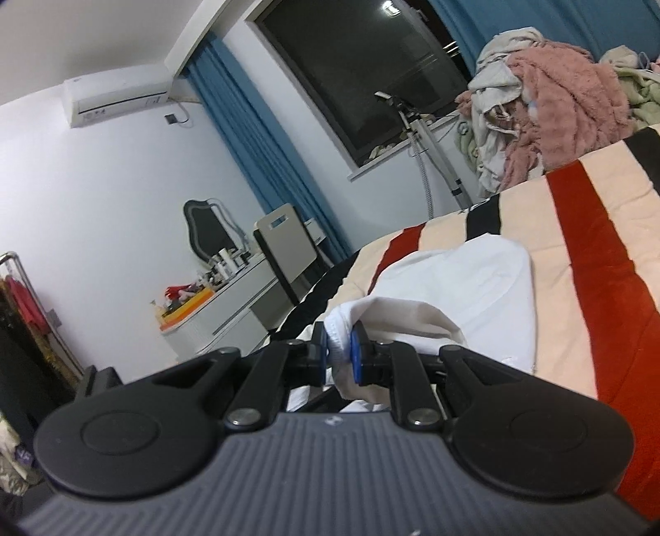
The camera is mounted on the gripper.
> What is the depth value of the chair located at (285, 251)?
1.53 m
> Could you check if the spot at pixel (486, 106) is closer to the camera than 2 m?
yep
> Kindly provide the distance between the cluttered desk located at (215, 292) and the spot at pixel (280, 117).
1.32 m
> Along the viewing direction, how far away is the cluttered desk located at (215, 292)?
1.40 m
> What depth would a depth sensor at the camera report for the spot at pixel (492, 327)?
0.31 m
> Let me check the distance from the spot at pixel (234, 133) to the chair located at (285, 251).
1.14 m
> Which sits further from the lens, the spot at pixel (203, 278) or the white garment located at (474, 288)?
the spot at pixel (203, 278)
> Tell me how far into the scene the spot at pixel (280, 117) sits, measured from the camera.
2.00 m
